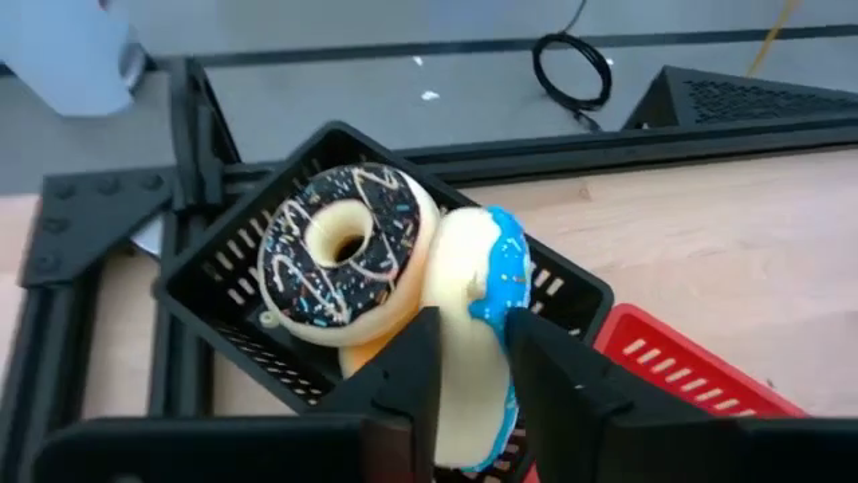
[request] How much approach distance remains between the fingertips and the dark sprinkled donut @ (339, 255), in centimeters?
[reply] approximately 8.1 centimeters
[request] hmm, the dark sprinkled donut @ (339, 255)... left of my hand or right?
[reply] left
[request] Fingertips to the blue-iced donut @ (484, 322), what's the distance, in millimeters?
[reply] approximately 4 millimeters
